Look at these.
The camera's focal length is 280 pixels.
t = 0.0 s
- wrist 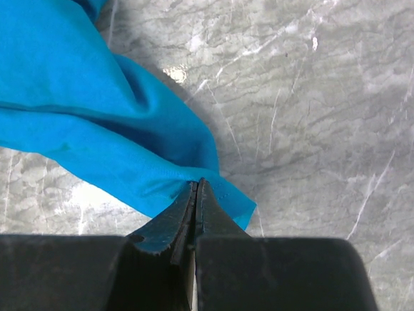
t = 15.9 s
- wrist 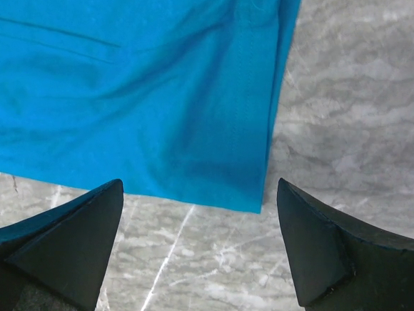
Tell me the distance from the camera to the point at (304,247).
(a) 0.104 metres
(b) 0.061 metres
(a)
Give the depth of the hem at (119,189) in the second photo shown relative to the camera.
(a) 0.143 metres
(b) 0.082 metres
(a)
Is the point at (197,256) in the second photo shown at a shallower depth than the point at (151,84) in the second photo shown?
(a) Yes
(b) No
(b)
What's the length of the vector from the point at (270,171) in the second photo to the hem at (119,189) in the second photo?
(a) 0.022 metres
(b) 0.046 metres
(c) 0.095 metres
(c)
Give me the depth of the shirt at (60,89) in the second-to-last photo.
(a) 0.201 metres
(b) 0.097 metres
(a)
